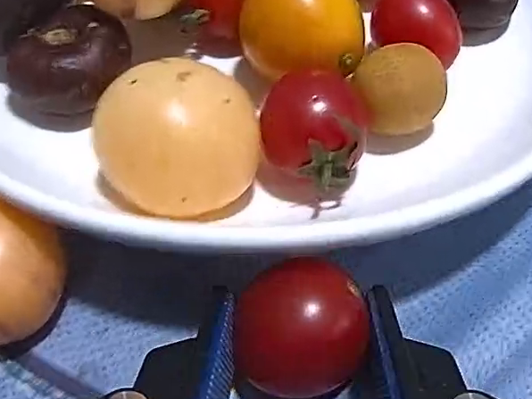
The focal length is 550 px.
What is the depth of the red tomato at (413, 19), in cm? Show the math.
Physical size ≈ 2.9 cm
Edges: (375, 7), (461, 35)
Size in pixels = sqrt((461 - 375)^2 + (35 - 7)^2) = 90 px
Depth = focal length * physical size / size in pixels = 550 * 2.9 / 90 = 17.7 cm
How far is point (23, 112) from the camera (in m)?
0.161
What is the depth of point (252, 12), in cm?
15.7
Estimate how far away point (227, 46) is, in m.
0.186
